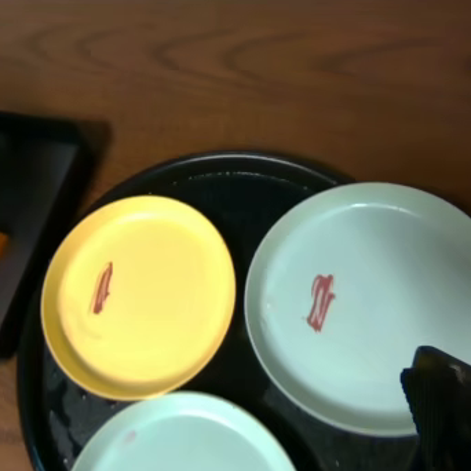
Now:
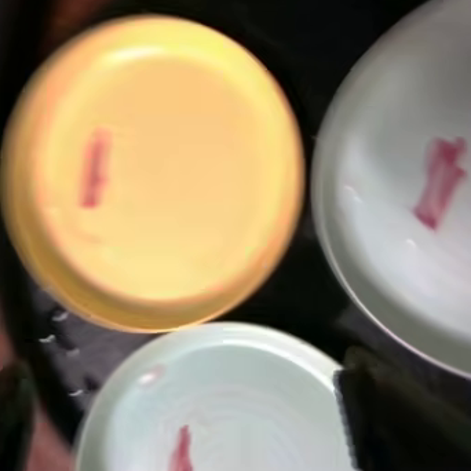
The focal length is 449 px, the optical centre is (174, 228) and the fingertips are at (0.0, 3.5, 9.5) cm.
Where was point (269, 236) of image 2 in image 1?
[215, 336]
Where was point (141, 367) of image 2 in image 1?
[118, 431]
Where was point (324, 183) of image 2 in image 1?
[251, 300]
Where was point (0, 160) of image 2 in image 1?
[41, 277]
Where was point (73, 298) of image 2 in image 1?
[74, 376]
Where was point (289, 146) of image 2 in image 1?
[231, 279]
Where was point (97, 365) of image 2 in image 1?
[84, 433]
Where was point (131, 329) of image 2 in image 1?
[114, 400]
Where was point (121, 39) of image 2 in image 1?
[133, 208]
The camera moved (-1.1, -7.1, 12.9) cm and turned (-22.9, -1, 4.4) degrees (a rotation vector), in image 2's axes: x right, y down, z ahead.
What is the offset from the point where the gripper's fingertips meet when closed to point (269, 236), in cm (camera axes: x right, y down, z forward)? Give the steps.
Same point in image 1: (215, 336)
Lens distortion: small
Without the rotation = (215, 336) rotated by (22.9, 1, -4.4) degrees = (224, 150)
Parallax in y = 150 - 236 = -86 px
Pixels from centre = 150 - 228 = -78 px
Depth = (focal length * move down - pixels from centre * move ahead) / parallax = (449 * (-7.1) - (-78) * 12.9) / (-86) = (-3187.9 - (-1006.2)) / (-86) = -2181.7 / (-86) = 25.4 cm
Right of the camera = (x - centre x) * depth / focal length = (269 - 174) * 25.4 / 449 = 5.4 cm
Down from the camera = (y - centre y) * depth / focal length = (236 - 228) * 25.4 / 449 = 0.5 cm
Offset = (right, down, depth) - fingertips = (5.4, 0.5, 25.4) - (0.0, 3.5, 9.5) = (5.4, -3.0, 15.9) cm
Would closing now pinch that exact spot? no
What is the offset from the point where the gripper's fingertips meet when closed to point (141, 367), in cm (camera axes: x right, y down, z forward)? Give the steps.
Same point in image 1: (118, 431)
Lens distortion: small
Without the rotation = (118, 431) rotated by (22.9, 1, -4.4) degrees = (138, 242)
Parallax in y = 242 - 367 = -125 px
Pixels from centre = 242 - 228 = 14 px
Depth = (focal length * move down - pixels from centre * move ahead) / parallax = (449 * (-7.1) - 14 * 12.9) / (-125) = (-3187.9 - 180.6) / (-125) = -3368.5 / (-125) = 26.9 cm
Right of the camera = (x - centre x) * depth / focal length = (141 - 174) * 26.9 / 449 = -2.0 cm
Down from the camera = (y - centre y) * depth / focal length = (367 - 228) * 26.9 / 449 = 8.3 cm
Offset = (right, down, depth) - fingertips = (-2.0, 8.3, 26.9) - (0.0, 3.5, 9.5) = (-2.0, 4.8, 17.4) cm
Would closing now pinch that exact spot? no
